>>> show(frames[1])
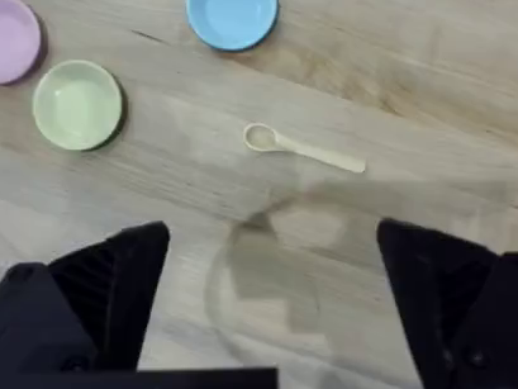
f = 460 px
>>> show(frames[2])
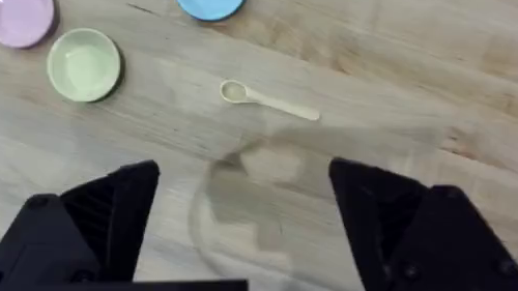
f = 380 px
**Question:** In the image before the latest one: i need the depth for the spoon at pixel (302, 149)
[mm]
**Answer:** 408 mm

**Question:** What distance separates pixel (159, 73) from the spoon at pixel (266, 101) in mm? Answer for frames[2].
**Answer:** 121 mm

